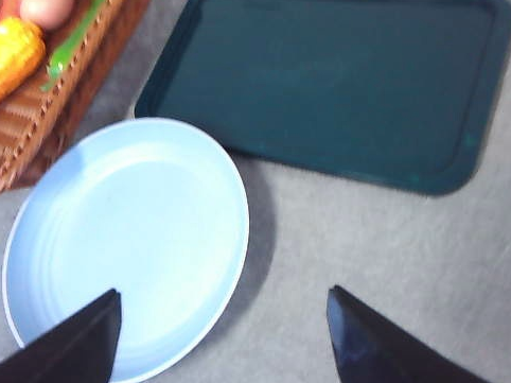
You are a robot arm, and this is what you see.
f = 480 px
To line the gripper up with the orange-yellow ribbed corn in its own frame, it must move 1.1 in up.
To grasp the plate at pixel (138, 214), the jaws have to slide left.
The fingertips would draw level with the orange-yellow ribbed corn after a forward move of 13.6 in.
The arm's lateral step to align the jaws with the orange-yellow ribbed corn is 7.6 in left.
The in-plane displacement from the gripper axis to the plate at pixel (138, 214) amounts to 2.7 in left and 3.3 in down.
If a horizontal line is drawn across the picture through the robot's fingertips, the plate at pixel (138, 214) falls above it.
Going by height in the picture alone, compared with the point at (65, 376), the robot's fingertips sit higher.
